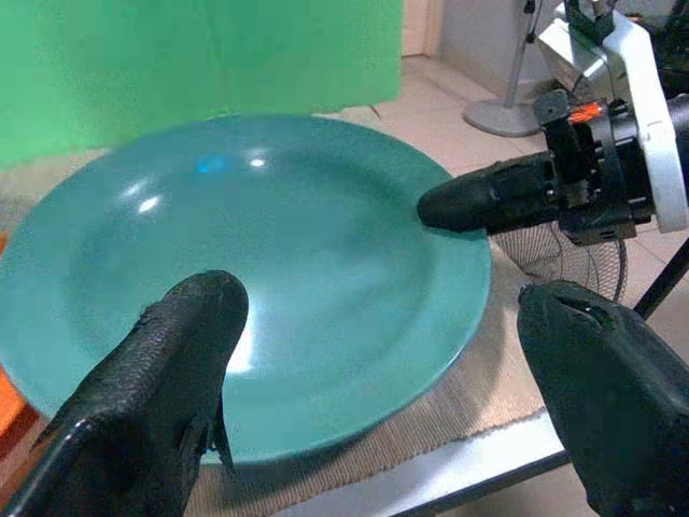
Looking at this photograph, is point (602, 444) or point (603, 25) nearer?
point (602, 444)

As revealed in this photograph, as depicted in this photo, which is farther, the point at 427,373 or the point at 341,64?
the point at 341,64

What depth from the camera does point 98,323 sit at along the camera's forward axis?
0.199m

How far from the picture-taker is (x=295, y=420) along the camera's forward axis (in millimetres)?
163

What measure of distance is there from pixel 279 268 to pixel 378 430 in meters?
0.100

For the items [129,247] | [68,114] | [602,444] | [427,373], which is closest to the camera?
[602,444]

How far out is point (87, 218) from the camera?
23.6 centimetres

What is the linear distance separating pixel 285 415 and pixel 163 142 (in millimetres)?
196

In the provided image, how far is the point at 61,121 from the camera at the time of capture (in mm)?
352

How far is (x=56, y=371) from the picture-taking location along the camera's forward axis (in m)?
0.164

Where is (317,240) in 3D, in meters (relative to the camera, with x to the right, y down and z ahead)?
(-0.018, -0.010, 0.253)

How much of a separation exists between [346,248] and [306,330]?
59 millimetres

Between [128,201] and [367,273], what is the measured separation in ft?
0.478

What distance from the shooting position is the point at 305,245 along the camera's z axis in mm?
251

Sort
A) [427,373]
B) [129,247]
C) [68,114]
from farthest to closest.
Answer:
[68,114]
[129,247]
[427,373]

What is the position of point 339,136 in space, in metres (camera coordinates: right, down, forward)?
(-0.006, -0.079, 0.285)

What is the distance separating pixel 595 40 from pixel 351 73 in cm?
25.6

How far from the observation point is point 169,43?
340 millimetres

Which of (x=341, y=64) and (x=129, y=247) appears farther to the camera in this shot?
(x=341, y=64)

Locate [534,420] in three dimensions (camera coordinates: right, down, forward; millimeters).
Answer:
(79, 69, 186)

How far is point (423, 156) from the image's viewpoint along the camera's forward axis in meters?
0.264

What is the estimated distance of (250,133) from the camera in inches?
11.50

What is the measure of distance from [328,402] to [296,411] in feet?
0.042
